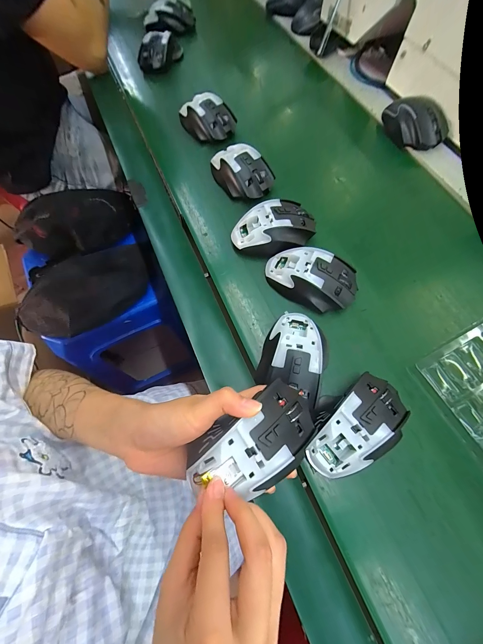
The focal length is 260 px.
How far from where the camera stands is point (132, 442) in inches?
7.94

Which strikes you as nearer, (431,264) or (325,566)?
(325,566)

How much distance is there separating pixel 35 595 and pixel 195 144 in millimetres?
600

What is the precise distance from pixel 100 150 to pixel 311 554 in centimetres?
89.5

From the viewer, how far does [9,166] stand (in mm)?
633

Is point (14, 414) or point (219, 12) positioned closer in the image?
point (14, 414)

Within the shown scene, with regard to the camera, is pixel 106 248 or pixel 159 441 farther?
pixel 106 248

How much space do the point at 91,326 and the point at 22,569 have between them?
41.8 cm

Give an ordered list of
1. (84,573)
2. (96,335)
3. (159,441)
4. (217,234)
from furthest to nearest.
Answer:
1. (96,335)
2. (217,234)
3. (84,573)
4. (159,441)

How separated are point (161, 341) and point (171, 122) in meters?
0.726

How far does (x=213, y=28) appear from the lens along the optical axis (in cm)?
63.5

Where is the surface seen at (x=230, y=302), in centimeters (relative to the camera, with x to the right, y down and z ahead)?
(-1.5, -2.6, 35.0)

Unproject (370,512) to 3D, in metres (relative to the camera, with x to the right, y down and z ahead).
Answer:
(0.127, 0.188, 0.258)

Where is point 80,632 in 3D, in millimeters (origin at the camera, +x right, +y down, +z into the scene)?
(-128, 247, 208)

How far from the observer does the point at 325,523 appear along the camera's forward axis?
0.849ft

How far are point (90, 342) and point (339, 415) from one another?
1.733 ft

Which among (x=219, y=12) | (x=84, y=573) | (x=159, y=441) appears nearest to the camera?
(x=159, y=441)

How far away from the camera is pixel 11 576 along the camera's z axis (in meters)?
0.176

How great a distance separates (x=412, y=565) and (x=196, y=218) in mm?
473

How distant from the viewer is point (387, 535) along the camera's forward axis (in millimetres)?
252

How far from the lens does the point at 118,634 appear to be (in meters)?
0.226

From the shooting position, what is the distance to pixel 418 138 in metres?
0.433
